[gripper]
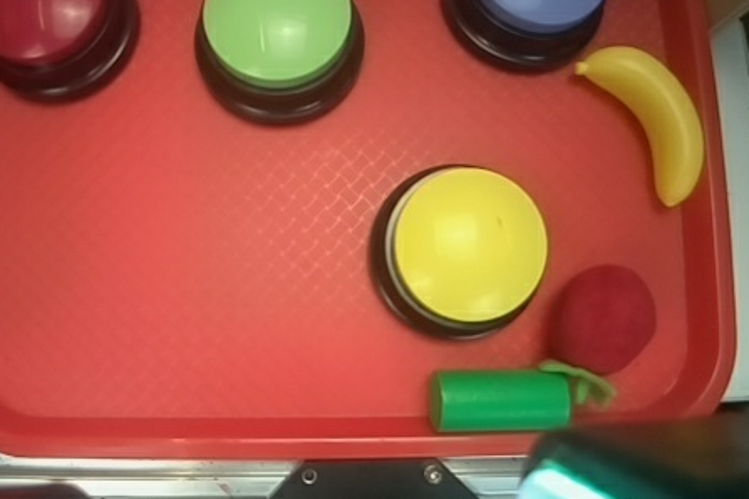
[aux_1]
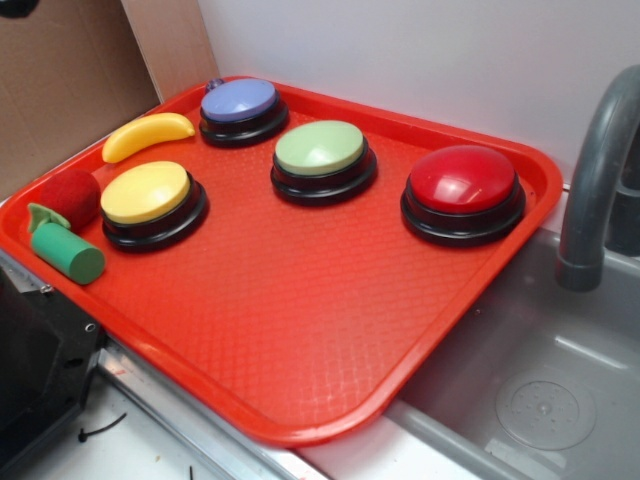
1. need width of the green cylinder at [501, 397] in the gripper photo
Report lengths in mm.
27 millimeters
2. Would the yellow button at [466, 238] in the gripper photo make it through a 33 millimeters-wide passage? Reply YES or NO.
NO
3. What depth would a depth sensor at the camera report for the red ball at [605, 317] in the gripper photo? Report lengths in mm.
254 millimeters
